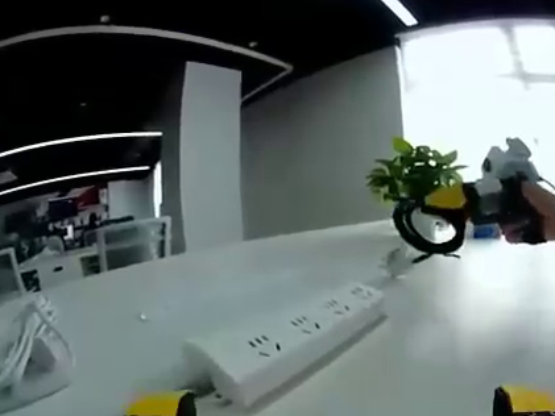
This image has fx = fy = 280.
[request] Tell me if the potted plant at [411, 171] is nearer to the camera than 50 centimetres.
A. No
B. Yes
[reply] A.
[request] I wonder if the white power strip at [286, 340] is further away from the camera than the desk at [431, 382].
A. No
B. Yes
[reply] B.
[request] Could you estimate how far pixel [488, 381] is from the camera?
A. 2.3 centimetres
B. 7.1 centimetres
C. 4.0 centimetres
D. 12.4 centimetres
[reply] D.
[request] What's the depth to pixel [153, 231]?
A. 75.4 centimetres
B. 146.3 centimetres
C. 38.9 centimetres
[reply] B.
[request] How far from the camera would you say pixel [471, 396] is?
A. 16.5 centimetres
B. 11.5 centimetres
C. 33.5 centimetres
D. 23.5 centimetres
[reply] B.
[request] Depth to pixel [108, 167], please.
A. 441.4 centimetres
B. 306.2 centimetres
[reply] A.
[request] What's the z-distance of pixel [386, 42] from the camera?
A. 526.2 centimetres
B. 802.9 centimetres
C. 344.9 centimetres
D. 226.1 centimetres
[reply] D.
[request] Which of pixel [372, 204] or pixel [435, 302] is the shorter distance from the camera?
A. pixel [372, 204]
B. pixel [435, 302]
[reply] B.
